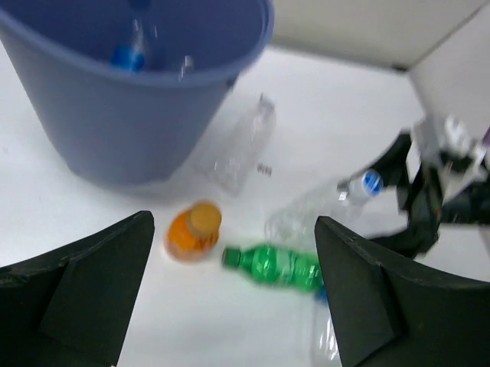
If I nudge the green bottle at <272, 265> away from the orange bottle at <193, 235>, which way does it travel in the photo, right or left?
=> right
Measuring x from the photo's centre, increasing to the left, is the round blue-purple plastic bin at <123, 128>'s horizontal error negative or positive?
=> positive
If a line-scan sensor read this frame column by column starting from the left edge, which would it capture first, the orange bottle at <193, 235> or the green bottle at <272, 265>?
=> the orange bottle
